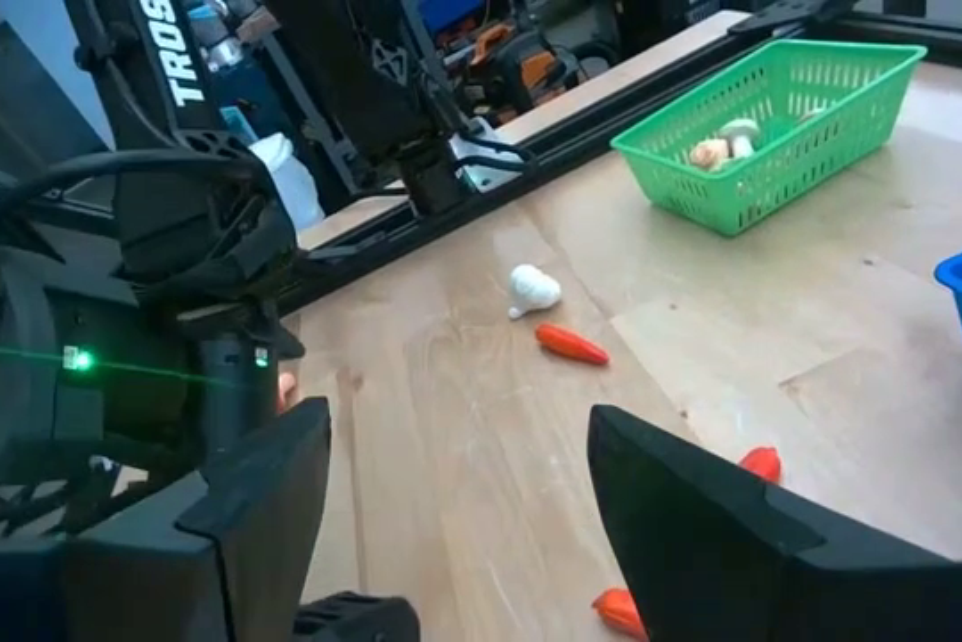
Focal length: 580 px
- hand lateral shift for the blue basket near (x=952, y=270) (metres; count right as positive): +0.205
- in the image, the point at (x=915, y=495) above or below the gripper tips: below
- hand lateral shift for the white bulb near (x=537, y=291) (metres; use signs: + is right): +0.078
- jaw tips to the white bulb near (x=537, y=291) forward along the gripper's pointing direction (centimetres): 28.6
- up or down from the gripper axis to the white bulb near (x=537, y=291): down
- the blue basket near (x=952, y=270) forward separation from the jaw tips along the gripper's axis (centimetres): 12.5
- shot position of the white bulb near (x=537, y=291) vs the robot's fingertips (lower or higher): higher
